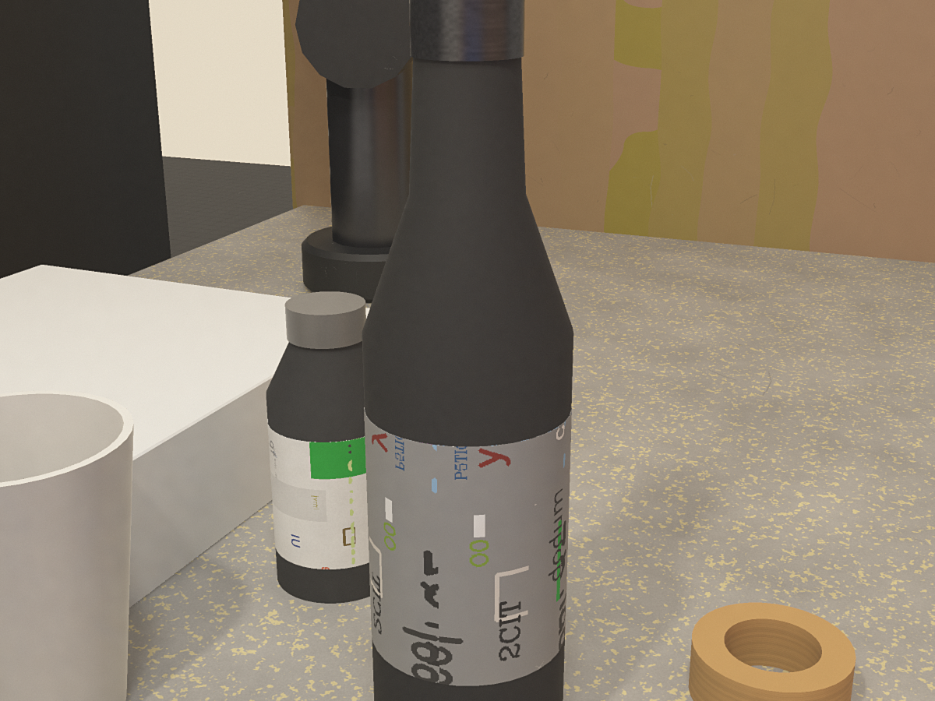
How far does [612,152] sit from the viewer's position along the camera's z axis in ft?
3.292

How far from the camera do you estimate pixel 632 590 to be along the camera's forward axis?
18.46 inches

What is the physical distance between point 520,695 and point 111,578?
13.1 cm

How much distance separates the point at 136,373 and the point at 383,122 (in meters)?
0.338

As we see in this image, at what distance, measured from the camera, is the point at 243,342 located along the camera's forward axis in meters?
0.573

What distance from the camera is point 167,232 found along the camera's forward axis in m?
1.226

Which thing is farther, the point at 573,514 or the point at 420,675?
the point at 573,514

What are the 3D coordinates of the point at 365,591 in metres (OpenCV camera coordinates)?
(-0.040, 0.094, 0.463)

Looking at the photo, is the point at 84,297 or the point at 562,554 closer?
the point at 562,554

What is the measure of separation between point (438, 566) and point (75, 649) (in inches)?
4.78

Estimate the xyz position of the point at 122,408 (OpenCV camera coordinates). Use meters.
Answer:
(-0.112, 0.019, 0.386)

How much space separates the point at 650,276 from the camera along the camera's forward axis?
2.945 ft

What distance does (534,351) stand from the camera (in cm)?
31.6

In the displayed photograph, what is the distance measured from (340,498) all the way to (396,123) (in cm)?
42.7

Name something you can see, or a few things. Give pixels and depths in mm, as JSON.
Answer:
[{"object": "bottle", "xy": [320, 451], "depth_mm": 439}]

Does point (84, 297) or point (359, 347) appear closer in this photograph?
point (359, 347)

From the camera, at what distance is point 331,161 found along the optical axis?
83.7cm

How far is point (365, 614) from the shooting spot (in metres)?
0.453
